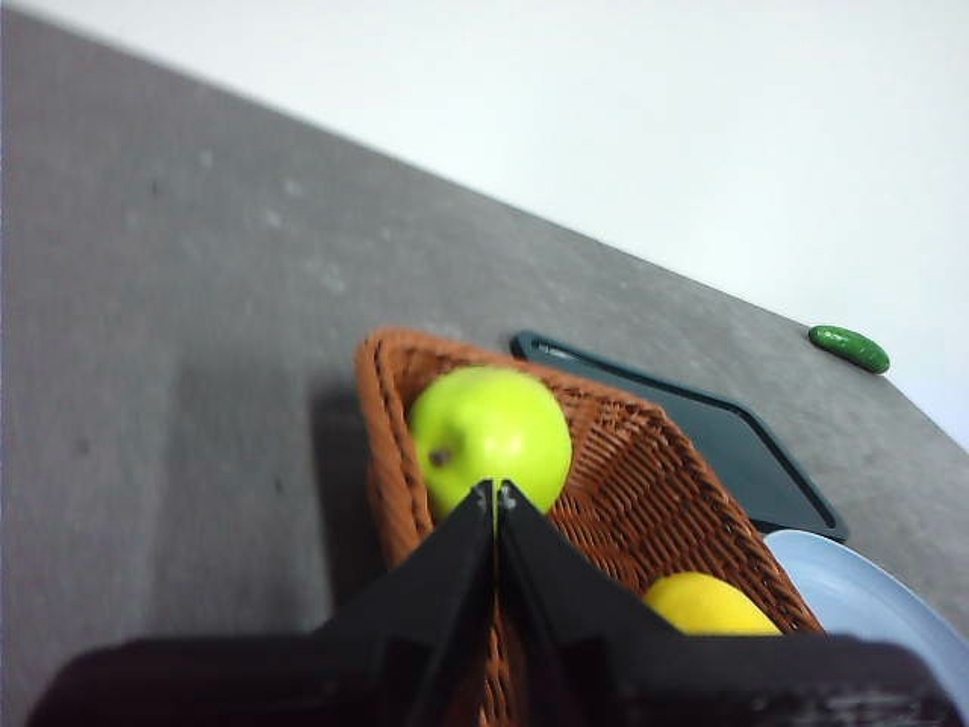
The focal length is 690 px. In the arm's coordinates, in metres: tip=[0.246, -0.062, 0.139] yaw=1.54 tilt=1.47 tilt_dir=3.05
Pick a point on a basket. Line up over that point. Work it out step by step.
Basket: at (647, 511)
Spot straight below the gripper: below the image
Error right in the image ≈ 0.143 m
Error up in the image ≈ 0.183 m
Image right, in the arm's axes = (cos(yaw), sin(yaw)) = (cos(1.54), sin(1.54)) = (0.031, 1.000)
Image up, in the arm's axes = (-sin(yaw), cos(yaw)) = (-1.000, 0.031)
Move = error right * image right + error up * image up = 0.143 * (0.031, 1.000) + 0.183 * (-1.000, 0.031) = (-0.179, 0.149) m
New position = tip + move = (0.246, -0.062) + (-0.179, 0.149) = (0.067, 0.087) m
Length of the move = sqrt((-0.179)^2 + 0.149^2) = 0.233 m
Lined up before the move (within 0.02 m)? 0.233 >= 0.02, so no
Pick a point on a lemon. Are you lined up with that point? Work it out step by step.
Lemon: at (701, 605)
Spot straight below the gripper: below the image
Error right in the image ≈ 0.127 m
Error up in the image ≈ 0.088 m
Image right, in the arm's axes = (cos(yaw), sin(yaw)) = (cos(1.54), sin(1.54)) = (0.031, 1.000)
Image up, in the arm's axes = (-sin(yaw), cos(yaw)) = (-1.000, 0.031)
Move = error right * image right + error up * image up = 0.127 * (0.031, 1.000) + 0.088 * (-1.000, 0.031) = (-0.084, 0.130) m
New position = tip + move = (0.246, -0.062) + (-0.084, 0.130) = (0.162, 0.068) m
Length of the move = sqrt((-0.084)^2 + 0.130^2) = 0.155 m
Lined up (within 0.02 m)? 0.155 >= 0.02, so no
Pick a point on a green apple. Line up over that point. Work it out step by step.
Green apple: at (482, 423)
Spot straight below the gripper: below the image
Error right in the image ≈ 0.022 m
Error up in the image ≈ 0.117 m
Image right, in the arm's axes = (cos(yaw), sin(yaw)) = (cos(1.54), sin(1.54)) = (0.031, 1.000)
Image up, in the arm's axes = (-sin(yaw), cos(yaw)) = (-1.000, 0.031)
Move = error right * image right + error up * image up = 0.022 * (0.031, 1.000) + 0.117 * (-1.000, 0.031) = (-0.116, 0.026) m
New position = tip + move = (0.246, -0.062) + (-0.116, 0.026) = (0.130, -0.036) m
Length of the move = sqrt((-0.116)^2 + 0.026^2) = 0.119 m
Lined up before the move (within 0.02 m)? 0.119 >= 0.02, so no
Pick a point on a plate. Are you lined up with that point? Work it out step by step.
Plate: at (853, 597)
Spot straight below the gripper: below the image
Error right in the image ≈ 0.334 m
Error up in the image ≈ 0.229 m
Image right, in the arm's axes = (cos(yaw), sin(yaw)) = (cos(1.54), sin(1.54)) = (0.031, 1.000)
Image up, in the arm's axes = (-sin(yaw), cos(yaw)) = (-1.000, 0.031)
Move = error right * image right + error up * image up = 0.334 * (0.031, 1.000) + 0.229 * (-1.000, 0.031) = (-0.219, 0.341) m
New position = tip + move = (0.246, -0.062) + (-0.219, 0.341) = (0.027, 0.279) m
Length of the move = sqrt((-0.219)^2 + 0.341^2) = 0.405 m
Lined up (within 0.02 m)? 0.405 >= 0.02, so no
